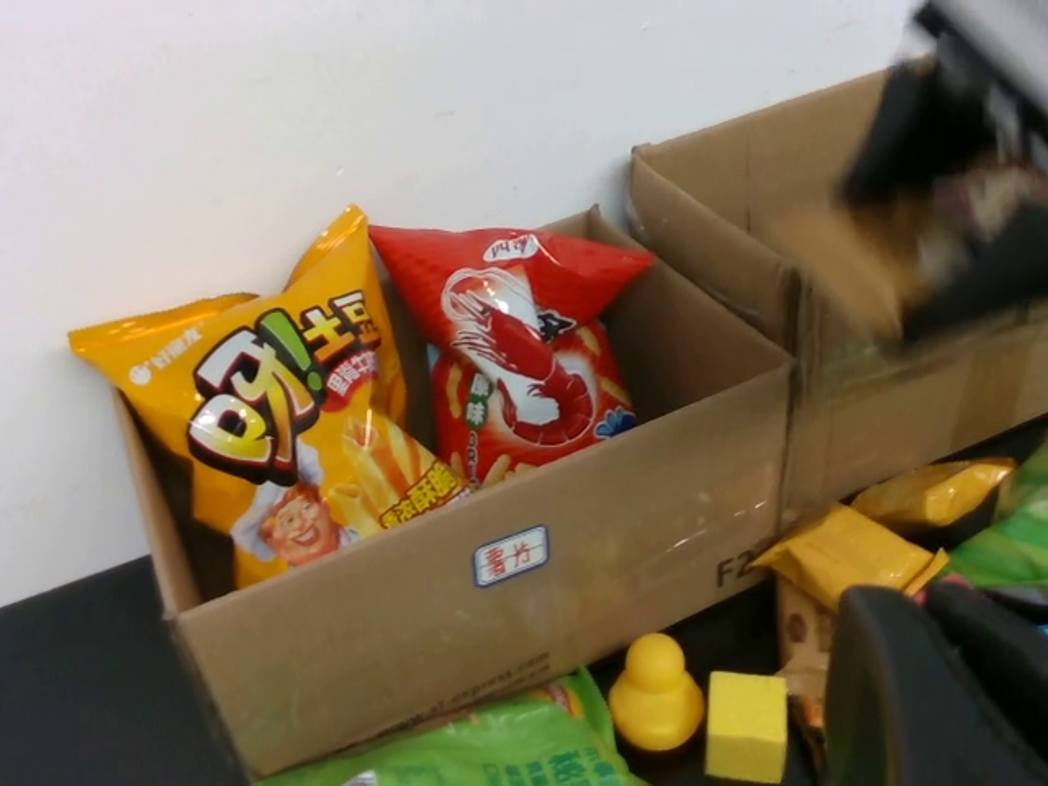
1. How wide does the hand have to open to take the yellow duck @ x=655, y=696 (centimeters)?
5 cm
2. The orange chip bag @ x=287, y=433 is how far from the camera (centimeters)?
51 cm
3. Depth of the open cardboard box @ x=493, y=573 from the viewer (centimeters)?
46 cm
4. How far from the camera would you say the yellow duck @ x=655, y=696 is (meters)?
0.50 m
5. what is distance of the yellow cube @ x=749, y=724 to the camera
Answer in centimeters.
48 cm
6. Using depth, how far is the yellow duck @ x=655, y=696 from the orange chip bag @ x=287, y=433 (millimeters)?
232 mm
